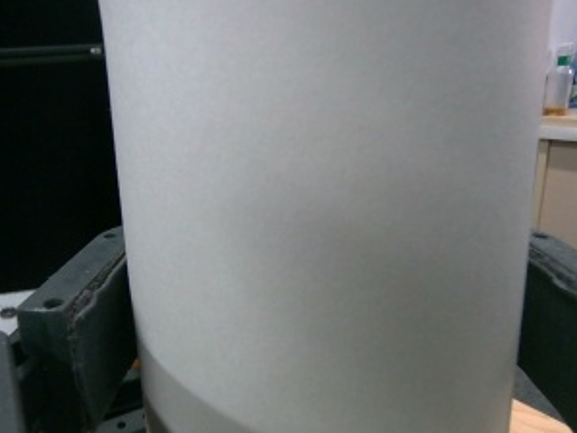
Camera distance of the spot at pixel (14,33) (centimeters)? -> Approx. 102.2cm
If I drew a straight line from the spot at pixel (53,401) to the spot at pixel (91,221), how long would it be (centimeters)? -> Approx. 133.9cm
In terms of depth, which comes first from the camera: the spot at pixel (53,401) or the spot at pixel (91,221)? -> The spot at pixel (53,401)
Where along the depth axis is the spot at pixel (195,327), counting from the camera (centimeters)? -> Approx. 6.3cm
